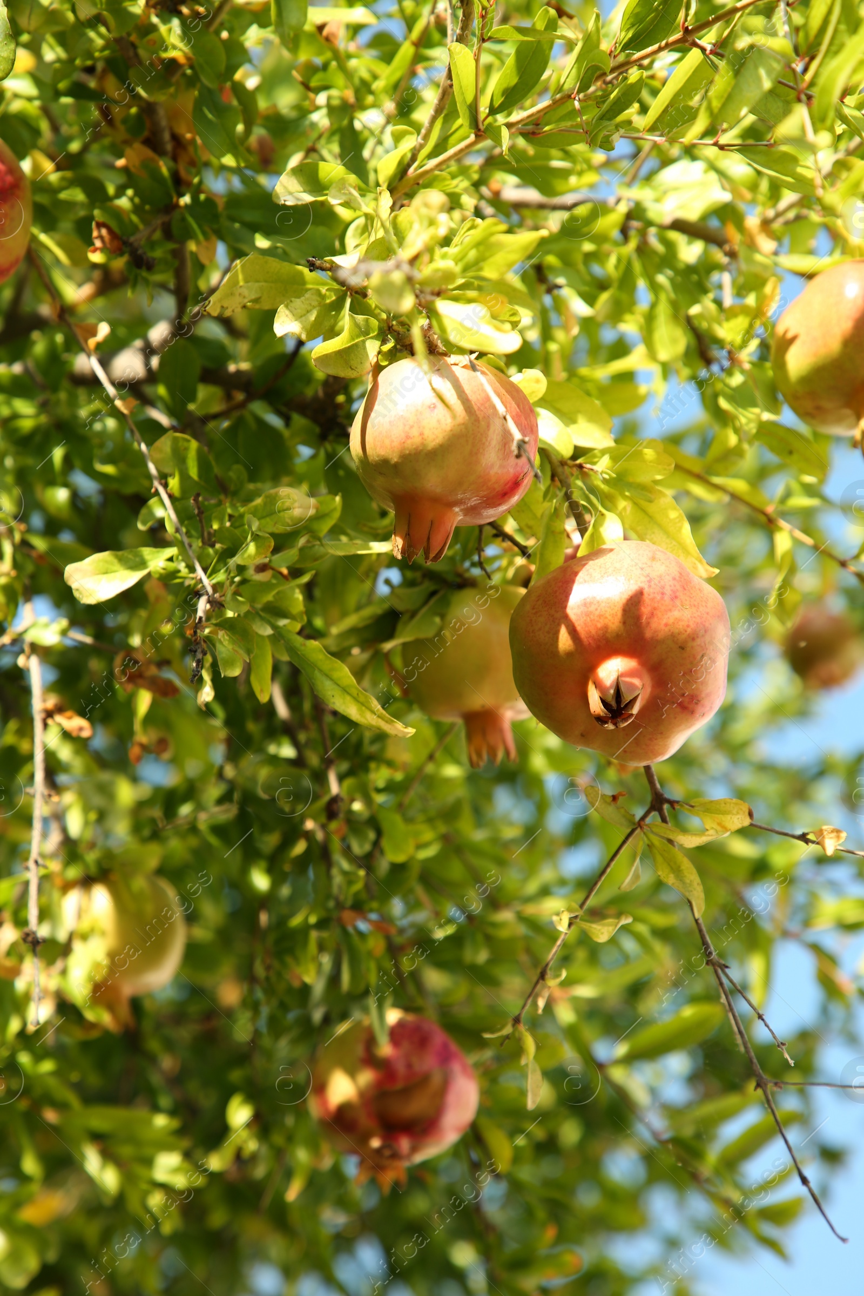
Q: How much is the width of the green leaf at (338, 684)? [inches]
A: approximately 0.6 inches
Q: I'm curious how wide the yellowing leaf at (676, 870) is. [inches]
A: approximately 0.5 inches
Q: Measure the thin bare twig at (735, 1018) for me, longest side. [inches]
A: approximately 7.2 inches
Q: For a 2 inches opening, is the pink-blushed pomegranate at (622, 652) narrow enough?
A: no
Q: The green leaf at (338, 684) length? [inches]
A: approximately 2.5 inches
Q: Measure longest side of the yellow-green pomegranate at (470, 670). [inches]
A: approximately 3.0 inches
